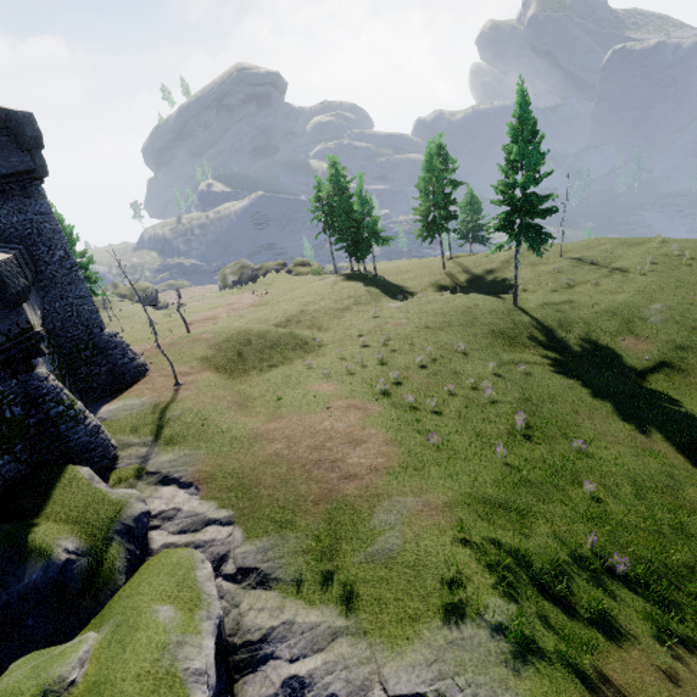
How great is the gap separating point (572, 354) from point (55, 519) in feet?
99.0

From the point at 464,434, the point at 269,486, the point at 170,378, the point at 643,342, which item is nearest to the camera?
the point at 269,486

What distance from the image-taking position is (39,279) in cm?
2622

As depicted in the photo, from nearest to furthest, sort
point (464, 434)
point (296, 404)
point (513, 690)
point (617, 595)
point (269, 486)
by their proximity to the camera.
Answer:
1. point (513, 690)
2. point (617, 595)
3. point (269, 486)
4. point (464, 434)
5. point (296, 404)

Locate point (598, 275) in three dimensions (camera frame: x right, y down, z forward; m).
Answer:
(22.53, -6.43, 42.89)

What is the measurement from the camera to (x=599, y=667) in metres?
10.8

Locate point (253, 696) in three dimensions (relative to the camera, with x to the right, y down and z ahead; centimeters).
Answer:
(-270, 990, 1234)

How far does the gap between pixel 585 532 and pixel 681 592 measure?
310cm

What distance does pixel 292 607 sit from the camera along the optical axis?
13.8m

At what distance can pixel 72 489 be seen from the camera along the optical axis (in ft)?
57.2

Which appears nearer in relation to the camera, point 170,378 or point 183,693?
point 183,693

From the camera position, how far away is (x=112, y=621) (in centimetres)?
1277

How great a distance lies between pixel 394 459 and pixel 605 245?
1741 inches

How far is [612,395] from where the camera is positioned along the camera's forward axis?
26.3m

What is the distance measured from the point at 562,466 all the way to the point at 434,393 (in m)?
7.72

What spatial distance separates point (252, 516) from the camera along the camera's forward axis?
17.3 metres

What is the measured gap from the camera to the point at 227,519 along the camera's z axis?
17.4 metres

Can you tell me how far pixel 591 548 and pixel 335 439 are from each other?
10.4 m

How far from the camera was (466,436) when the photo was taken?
21.5m

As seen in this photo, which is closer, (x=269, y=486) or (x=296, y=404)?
(x=269, y=486)

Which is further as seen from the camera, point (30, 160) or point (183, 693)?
point (30, 160)

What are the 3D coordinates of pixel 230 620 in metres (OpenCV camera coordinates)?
(-3.81, 8.80, 14.17)

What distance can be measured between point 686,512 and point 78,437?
82.8ft
